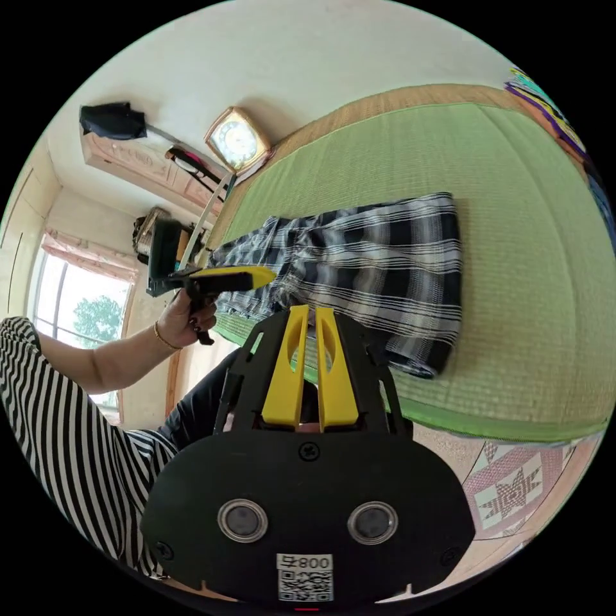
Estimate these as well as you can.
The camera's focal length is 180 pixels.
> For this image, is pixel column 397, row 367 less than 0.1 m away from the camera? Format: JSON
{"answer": false}
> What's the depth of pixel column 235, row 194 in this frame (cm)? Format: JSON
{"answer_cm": 82.1}
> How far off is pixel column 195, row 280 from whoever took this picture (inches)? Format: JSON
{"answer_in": 7.2}
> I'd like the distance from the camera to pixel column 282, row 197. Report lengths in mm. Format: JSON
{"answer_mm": 462}
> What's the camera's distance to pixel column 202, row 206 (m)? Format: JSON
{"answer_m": 1.542}
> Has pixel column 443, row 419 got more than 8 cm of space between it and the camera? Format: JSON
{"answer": true}
